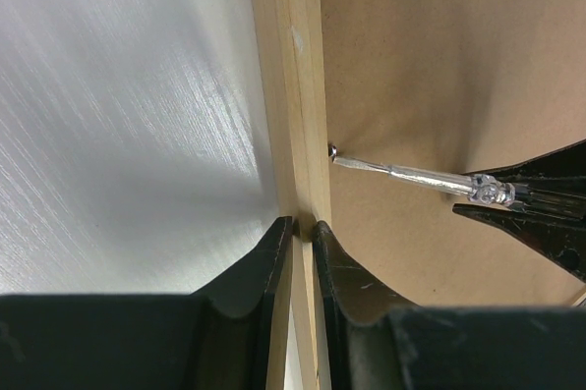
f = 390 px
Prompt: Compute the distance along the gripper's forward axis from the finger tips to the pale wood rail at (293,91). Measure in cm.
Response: about 1.9 cm

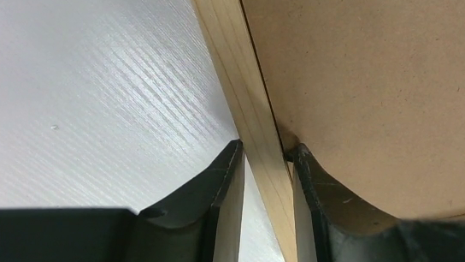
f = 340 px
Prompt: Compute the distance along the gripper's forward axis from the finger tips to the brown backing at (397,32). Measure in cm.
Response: about 2.5 cm

